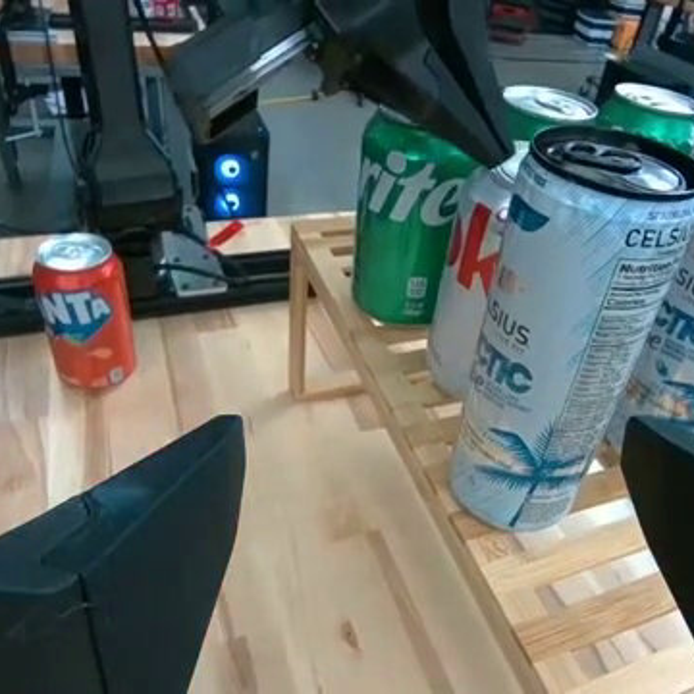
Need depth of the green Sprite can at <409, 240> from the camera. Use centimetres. 32.9 centimetres
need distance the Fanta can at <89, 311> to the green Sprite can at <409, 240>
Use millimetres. 286 millimetres
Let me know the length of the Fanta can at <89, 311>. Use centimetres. 12.8 centimetres
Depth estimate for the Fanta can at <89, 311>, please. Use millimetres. 480 millimetres
